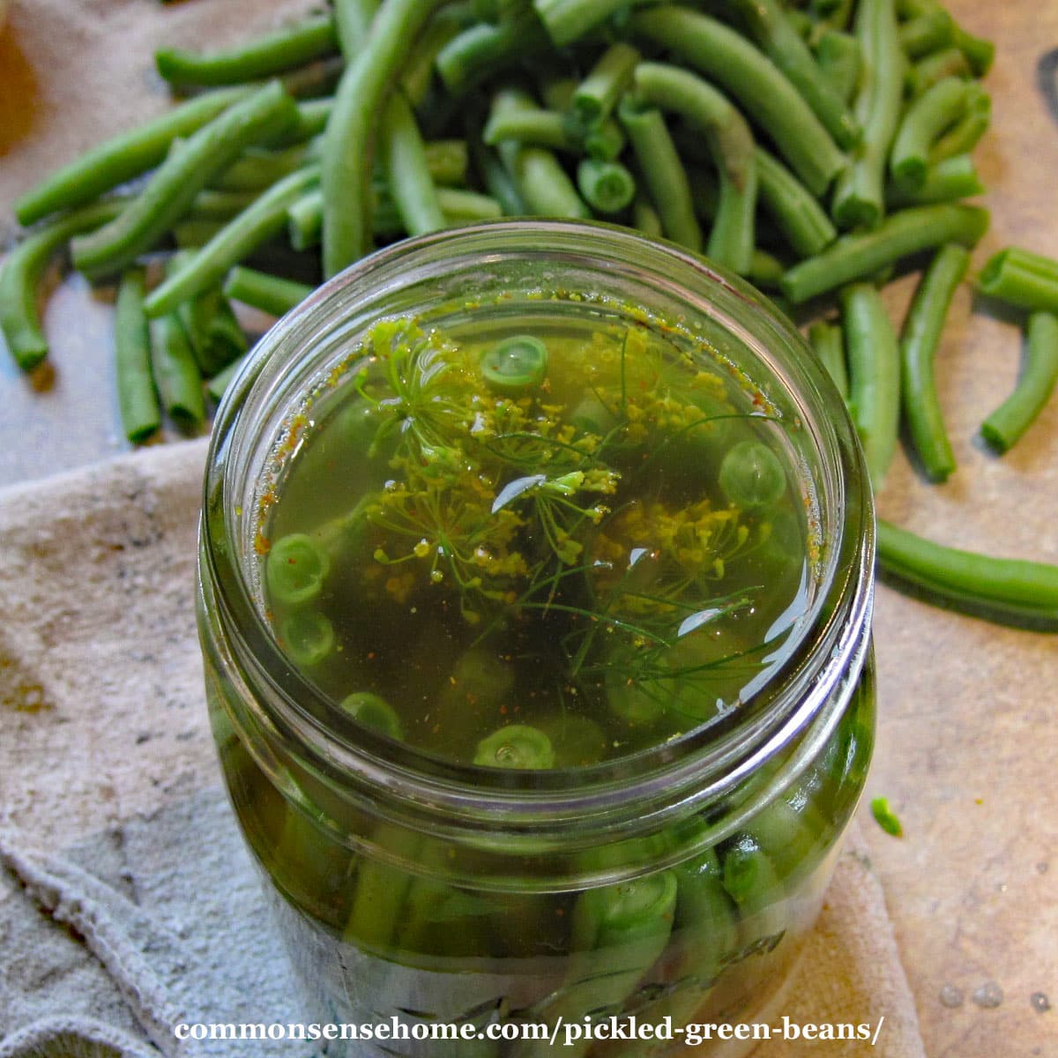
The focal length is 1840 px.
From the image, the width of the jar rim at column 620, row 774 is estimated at 8.0 cm.
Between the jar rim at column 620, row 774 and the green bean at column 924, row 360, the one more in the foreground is the jar rim.
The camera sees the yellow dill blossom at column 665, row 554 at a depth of 23.5 cm.
